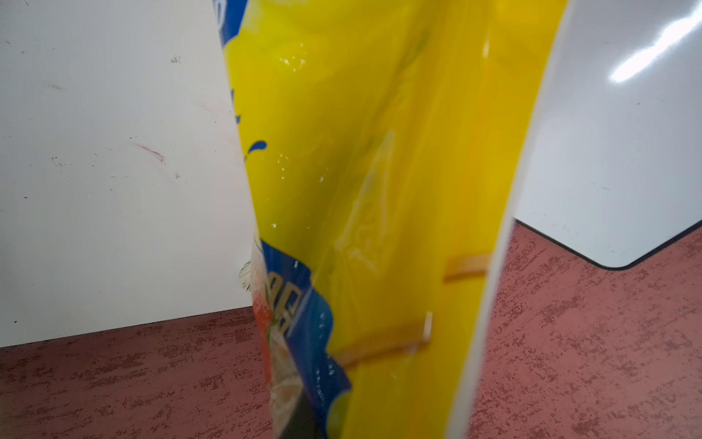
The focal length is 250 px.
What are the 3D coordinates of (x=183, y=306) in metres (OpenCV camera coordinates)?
(-0.311, 0.163, 0.469)

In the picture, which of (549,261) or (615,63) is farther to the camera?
(549,261)

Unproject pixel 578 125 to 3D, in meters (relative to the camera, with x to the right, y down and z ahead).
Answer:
(0.276, -0.099, 0.293)

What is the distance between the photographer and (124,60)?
8.41 inches

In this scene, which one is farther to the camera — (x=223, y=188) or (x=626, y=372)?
(x=626, y=372)

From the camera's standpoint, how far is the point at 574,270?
424 mm

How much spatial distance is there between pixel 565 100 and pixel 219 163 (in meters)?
0.426

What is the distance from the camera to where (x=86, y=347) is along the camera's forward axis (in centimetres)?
44.4

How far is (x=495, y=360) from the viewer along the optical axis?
1.647ft

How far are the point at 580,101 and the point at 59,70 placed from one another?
0.509 metres

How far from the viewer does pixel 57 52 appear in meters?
0.194

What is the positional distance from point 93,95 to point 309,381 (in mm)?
301

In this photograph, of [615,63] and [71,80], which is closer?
[71,80]

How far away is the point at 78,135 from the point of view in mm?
233

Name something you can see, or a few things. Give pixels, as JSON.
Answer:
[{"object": "bag", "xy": [379, 190]}]

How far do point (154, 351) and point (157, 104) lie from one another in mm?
473

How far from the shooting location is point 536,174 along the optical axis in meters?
0.346

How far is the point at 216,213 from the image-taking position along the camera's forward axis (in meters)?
0.362
